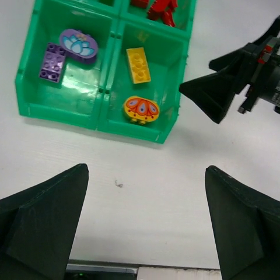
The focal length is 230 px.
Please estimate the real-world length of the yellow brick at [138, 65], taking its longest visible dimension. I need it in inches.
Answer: ~2.5 inches
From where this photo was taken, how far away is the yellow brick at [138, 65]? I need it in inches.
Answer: ~16.0 inches
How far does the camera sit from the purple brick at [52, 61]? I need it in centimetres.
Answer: ~37.4 centimetres
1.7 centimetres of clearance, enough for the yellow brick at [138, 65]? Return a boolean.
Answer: false
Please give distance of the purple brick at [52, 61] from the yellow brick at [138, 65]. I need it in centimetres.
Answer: ~14.5 centimetres
